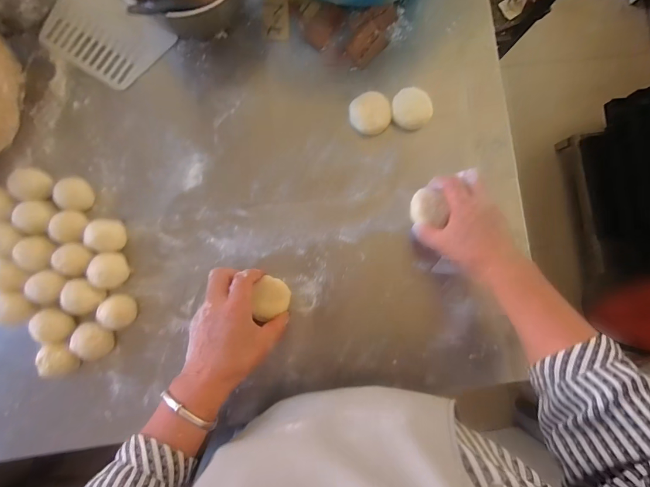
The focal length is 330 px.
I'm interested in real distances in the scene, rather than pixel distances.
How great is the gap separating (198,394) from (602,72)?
6.582 feet

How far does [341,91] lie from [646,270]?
1289 millimetres

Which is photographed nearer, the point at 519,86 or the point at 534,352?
the point at 534,352

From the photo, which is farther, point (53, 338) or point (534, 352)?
point (53, 338)

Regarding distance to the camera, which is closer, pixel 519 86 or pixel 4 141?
pixel 4 141

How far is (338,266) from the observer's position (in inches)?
18.30

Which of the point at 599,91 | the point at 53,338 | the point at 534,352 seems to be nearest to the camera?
the point at 534,352

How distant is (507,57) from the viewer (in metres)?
1.57

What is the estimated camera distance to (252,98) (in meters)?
0.48

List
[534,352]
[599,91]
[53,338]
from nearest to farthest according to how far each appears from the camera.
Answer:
[534,352] < [53,338] < [599,91]

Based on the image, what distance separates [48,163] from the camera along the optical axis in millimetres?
447

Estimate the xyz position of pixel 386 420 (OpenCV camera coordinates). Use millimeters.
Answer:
(50, 144, 271)

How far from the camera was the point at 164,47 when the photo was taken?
0.48 metres

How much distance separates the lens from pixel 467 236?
401mm

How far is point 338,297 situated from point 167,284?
0.23m

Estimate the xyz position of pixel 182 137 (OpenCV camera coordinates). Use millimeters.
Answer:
(-201, -149, 470)

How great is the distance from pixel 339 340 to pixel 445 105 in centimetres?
37.7

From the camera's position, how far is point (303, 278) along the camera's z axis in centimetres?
45.9

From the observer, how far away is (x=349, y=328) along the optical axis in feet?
1.50

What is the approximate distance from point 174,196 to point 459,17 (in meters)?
0.50

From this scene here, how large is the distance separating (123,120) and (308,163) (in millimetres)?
265

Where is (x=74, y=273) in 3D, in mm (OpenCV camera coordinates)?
(-319, 38, 424)

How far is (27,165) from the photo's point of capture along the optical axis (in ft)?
1.45
